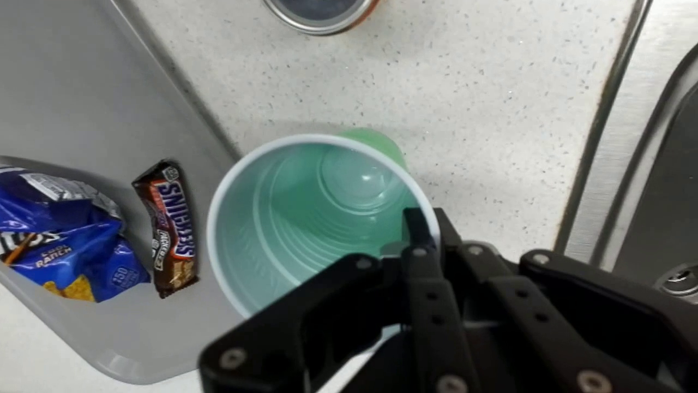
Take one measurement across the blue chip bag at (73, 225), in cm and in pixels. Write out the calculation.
Physical span ~ 8.6 cm
Edges: (58, 294), (84, 182)
Apparent span = sqrt((84 - 58)**2 + (294 - 182)**2) = 115 px
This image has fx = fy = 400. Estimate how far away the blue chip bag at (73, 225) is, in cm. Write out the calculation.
Depth = focal length * physical span / apparent span = 400 * 8.6 / 115 = 29.9 cm
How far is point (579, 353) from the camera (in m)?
0.075
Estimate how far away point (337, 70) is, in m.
0.272
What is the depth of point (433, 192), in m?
0.303
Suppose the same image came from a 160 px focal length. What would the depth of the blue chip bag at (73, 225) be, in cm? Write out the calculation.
Depth = focal length * physical span / apparent span = 160 * 8.6 / 115 = 12.0 cm
